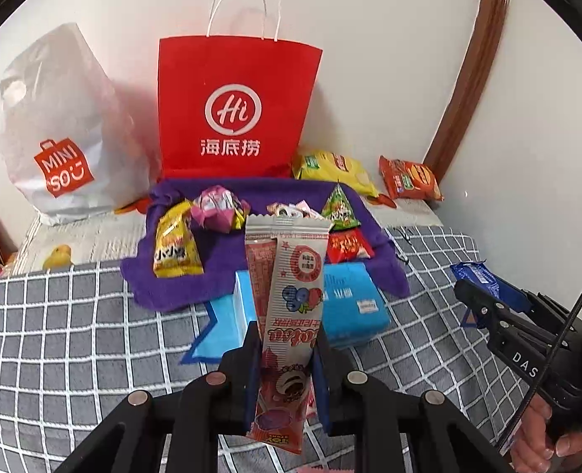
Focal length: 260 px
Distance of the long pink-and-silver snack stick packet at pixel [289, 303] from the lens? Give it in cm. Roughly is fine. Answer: About 9cm
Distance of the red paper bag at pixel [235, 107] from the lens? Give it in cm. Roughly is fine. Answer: About 34cm
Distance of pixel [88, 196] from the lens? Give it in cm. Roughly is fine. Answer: About 31cm
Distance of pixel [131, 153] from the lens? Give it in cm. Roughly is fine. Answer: About 33cm
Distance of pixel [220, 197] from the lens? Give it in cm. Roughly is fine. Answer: About 32cm
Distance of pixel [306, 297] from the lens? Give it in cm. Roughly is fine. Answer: About 9cm
